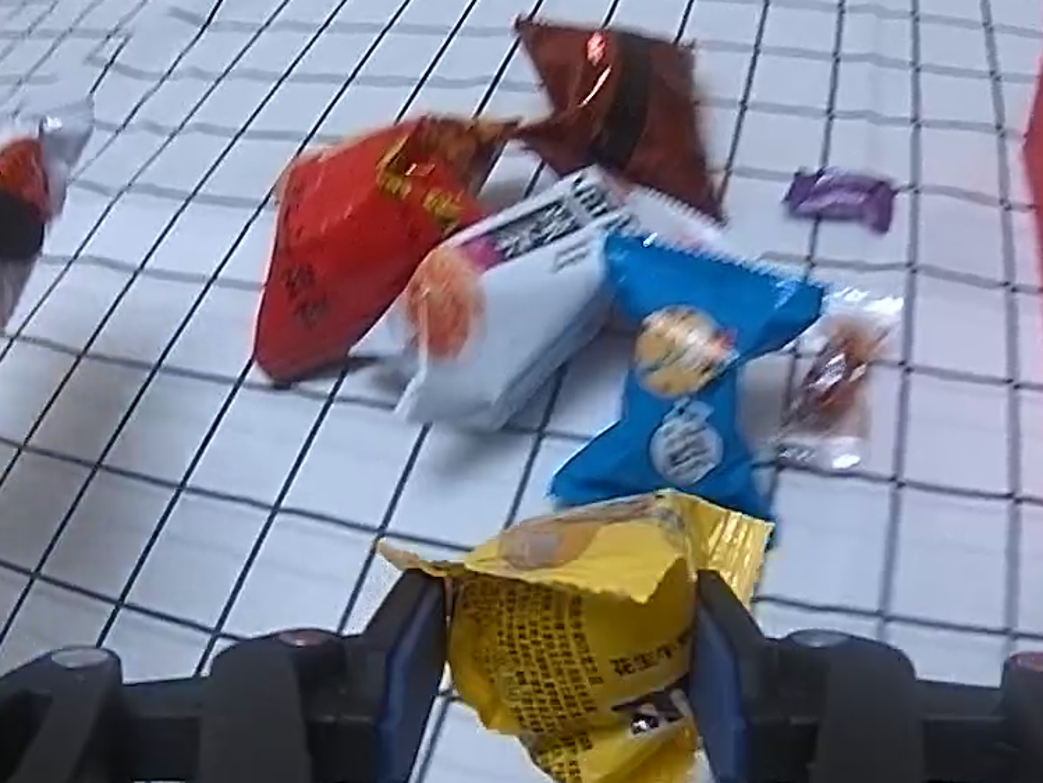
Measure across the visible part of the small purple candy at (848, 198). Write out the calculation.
Actual size ≈ 4.0 cm
Opposite edges: (790, 186), (893, 208)
Size in the image = √((893 − 790)² + (208 − 186)²) = 105 px
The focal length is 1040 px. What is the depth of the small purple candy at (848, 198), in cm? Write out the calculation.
Distance from the camera = focal length × actual size ÷ size in the image = 1040 × 4.0 ÷ 105 = 39.6 cm
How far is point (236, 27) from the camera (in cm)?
51.9
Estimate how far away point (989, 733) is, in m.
0.085
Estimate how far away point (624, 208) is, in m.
0.324
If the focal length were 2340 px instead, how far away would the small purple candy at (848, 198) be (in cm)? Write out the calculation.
Distance from the camera = focal length × actual size ÷ size in the image = 2340 × 4.0 ÷ 105 = 89.1 cm
